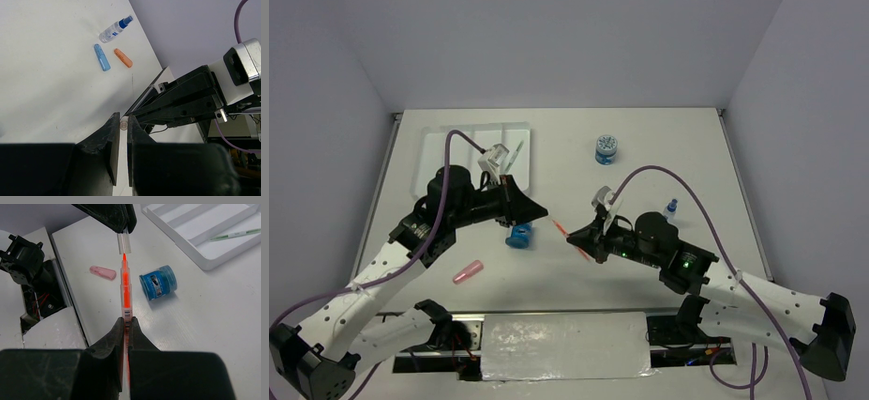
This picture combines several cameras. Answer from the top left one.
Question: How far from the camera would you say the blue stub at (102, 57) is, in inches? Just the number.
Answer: 19.1

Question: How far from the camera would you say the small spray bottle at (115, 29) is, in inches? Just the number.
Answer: 18.2

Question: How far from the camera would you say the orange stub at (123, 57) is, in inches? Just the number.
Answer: 21.9

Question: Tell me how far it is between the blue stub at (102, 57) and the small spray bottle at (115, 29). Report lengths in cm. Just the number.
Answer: 8.8

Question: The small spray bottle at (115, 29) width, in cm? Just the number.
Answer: 3.0

